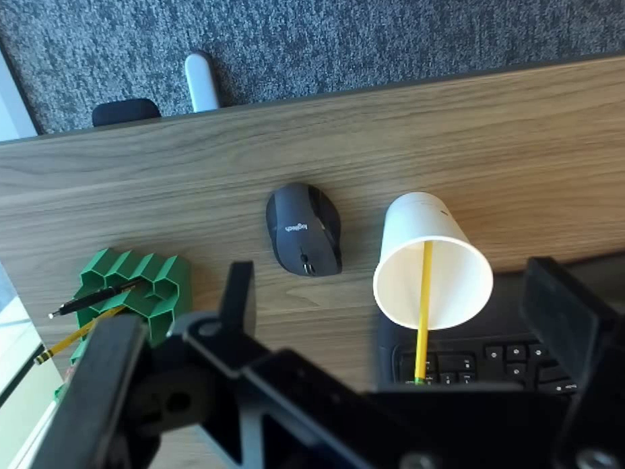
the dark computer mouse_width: 6.9 cm
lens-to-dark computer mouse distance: 45.2 cm
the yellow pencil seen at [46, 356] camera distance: 44.9 cm
